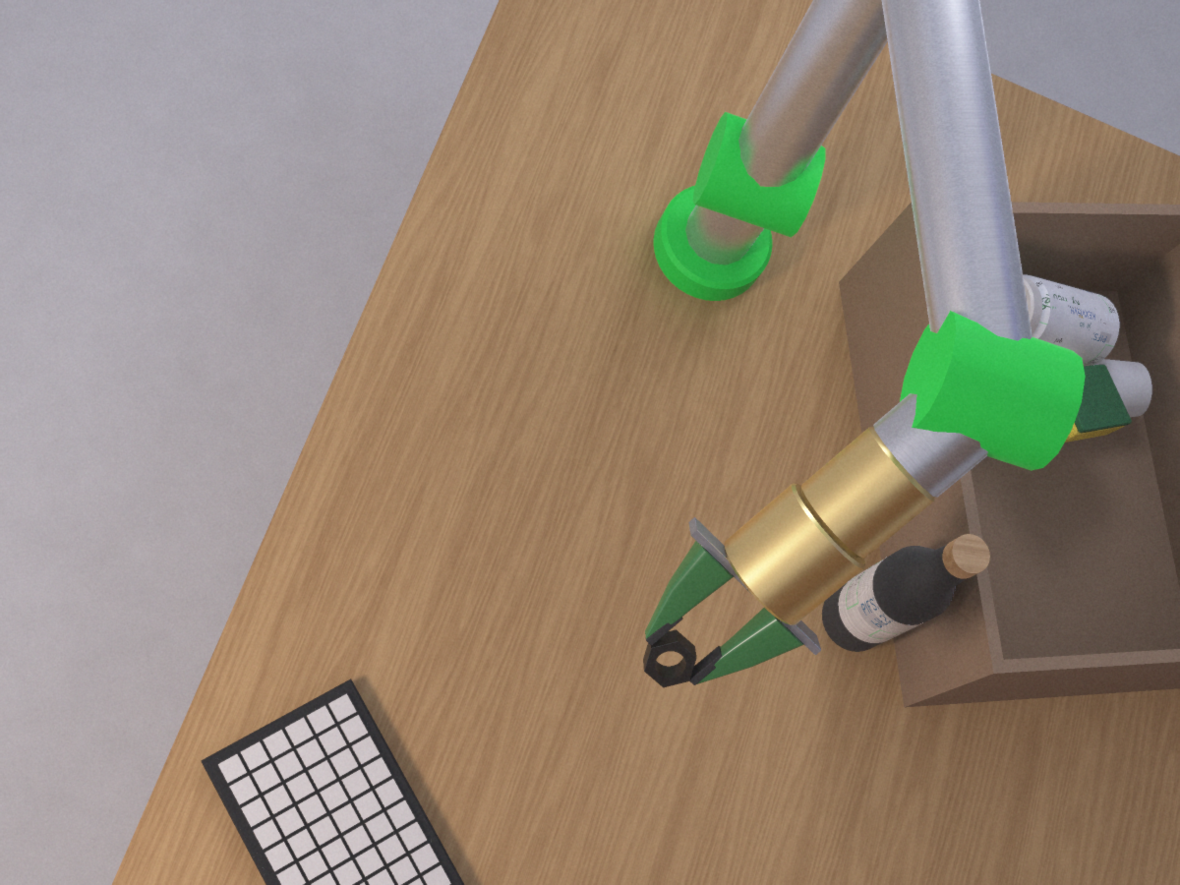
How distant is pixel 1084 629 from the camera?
1409 millimetres

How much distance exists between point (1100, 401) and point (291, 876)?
78.2 cm

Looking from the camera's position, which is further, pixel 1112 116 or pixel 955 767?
pixel 1112 116

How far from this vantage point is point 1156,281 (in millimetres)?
1468

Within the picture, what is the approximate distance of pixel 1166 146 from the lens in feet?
7.858

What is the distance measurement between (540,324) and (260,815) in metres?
0.484

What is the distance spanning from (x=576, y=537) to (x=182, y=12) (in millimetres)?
1144

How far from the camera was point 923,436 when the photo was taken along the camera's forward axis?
0.978 m

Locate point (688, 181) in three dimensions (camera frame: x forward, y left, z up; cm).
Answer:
(146.8, -9.3, 24.6)

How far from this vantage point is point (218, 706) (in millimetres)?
1226

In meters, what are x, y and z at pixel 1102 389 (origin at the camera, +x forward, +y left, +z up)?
(1.368, -0.449, 0.046)

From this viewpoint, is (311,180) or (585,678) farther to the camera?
(311,180)

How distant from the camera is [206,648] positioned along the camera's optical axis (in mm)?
1847

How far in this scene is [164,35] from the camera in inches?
82.00

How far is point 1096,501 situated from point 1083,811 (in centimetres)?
28.6

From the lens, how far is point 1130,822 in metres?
1.364

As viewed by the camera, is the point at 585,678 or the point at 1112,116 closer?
the point at 585,678
